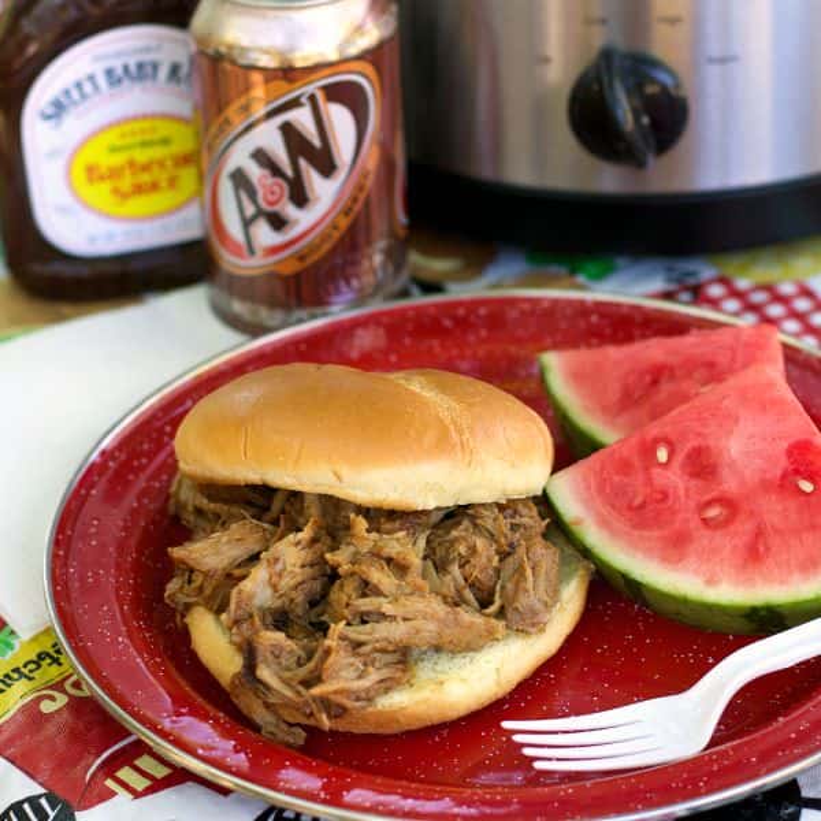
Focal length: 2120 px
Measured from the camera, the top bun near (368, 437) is 589 mm away.
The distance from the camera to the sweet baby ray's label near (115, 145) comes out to 797 mm.
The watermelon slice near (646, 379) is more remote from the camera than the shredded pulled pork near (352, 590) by 112 mm.
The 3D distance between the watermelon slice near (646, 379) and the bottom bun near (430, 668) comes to 154 mm.
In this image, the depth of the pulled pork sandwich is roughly 579 mm.
